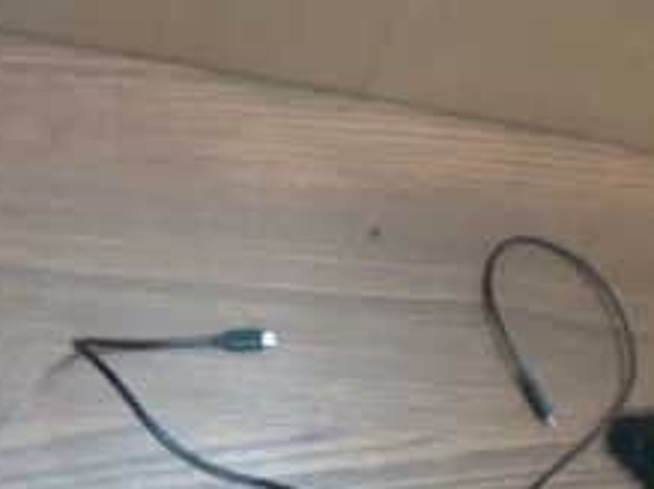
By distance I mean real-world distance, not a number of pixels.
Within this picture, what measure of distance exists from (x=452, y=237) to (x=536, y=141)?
0.12 metres

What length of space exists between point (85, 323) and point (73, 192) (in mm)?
88

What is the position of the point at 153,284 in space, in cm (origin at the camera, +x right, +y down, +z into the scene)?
(-10.4, 2.6, 62.0)

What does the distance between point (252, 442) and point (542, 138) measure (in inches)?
13.64

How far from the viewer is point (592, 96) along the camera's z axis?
73.3 cm

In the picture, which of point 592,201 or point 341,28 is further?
point 592,201

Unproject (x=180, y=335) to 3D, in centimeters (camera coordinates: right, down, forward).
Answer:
(-8.7, 5.7, 60.9)

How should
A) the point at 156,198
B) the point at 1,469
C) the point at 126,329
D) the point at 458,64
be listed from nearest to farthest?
the point at 1,469 → the point at 126,329 → the point at 156,198 → the point at 458,64

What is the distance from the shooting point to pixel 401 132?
729mm

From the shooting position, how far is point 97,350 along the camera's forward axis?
1.937 ft

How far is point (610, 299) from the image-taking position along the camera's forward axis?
0.71 m

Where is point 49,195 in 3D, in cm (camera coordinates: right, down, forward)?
(-16.7, -2.9, 62.8)

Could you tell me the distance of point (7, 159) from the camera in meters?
0.63

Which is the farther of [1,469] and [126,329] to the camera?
[126,329]

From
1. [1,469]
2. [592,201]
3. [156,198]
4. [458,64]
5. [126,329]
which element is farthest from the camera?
[592,201]

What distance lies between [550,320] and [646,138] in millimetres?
197

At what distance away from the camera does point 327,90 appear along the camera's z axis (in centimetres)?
72.7

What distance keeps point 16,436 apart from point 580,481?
35.5cm

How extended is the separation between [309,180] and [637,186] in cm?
27.7

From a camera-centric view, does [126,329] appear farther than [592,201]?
No

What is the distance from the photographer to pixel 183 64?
70.2 centimetres

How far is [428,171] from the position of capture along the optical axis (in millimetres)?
720

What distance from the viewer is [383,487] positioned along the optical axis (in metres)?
0.60
